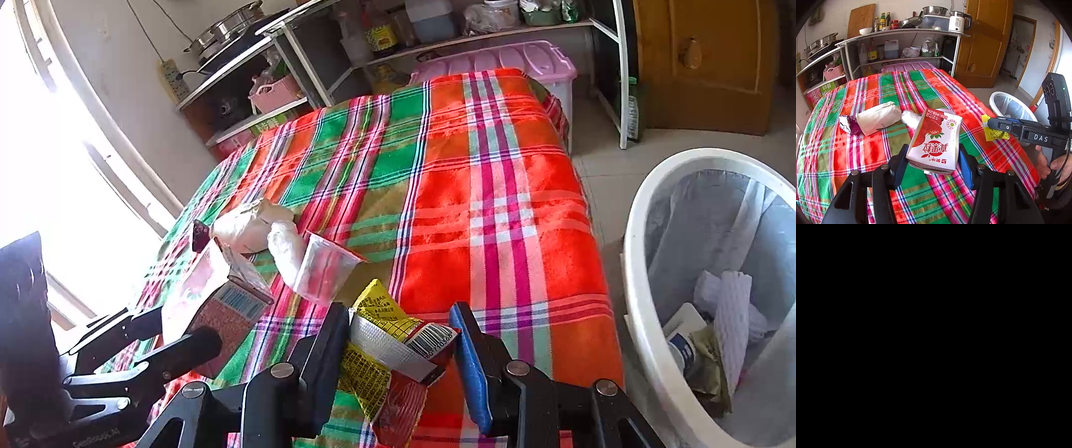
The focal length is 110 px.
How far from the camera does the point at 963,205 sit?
11.3 centimetres

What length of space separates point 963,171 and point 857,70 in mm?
1248

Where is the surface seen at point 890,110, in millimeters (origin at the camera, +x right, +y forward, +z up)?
(-78, 187, 15)

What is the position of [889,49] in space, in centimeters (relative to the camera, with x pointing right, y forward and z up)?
(-44.7, 87.1, 71.8)

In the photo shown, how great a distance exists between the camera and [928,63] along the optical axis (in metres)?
1.079

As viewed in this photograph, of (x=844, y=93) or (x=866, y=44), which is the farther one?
(x=866, y=44)

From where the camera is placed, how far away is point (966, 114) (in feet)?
0.818

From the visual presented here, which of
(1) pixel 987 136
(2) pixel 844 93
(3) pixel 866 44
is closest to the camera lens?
(1) pixel 987 136

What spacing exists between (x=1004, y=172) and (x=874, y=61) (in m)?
1.289

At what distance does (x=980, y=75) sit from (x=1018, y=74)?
2.608 meters

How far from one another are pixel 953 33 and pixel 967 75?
0.617m

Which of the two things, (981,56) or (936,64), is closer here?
(981,56)

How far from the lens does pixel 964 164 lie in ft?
0.279

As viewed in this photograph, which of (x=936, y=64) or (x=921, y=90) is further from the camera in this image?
(x=936, y=64)

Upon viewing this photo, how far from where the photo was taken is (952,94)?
0.305 metres

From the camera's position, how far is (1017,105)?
0.367 meters

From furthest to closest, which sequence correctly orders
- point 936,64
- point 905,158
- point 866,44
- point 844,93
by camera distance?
point 936,64, point 866,44, point 844,93, point 905,158

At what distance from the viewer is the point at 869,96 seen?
26.7cm

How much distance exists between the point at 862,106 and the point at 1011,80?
3333 millimetres

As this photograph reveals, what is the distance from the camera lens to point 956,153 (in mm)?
98

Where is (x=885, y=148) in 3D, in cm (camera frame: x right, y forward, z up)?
(-8.4, 17.0, -5.4)

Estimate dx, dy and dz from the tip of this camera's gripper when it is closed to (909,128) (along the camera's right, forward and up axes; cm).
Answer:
(-4.4, 7.5, 1.4)

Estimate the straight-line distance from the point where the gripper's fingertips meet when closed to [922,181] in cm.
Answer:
6.3

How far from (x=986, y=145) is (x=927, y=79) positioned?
28.6 centimetres

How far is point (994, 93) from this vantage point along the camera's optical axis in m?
0.353

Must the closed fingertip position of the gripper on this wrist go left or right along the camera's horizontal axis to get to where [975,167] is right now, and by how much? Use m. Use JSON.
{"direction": "right", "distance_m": 0.035}

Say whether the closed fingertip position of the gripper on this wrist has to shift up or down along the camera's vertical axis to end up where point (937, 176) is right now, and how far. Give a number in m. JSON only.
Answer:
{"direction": "down", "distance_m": 0.055}
